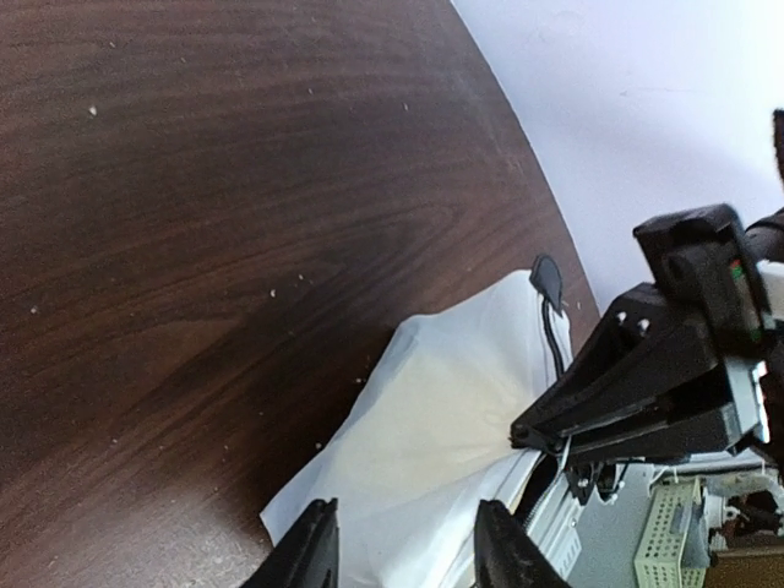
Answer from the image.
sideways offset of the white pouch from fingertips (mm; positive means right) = 5
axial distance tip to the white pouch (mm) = 54
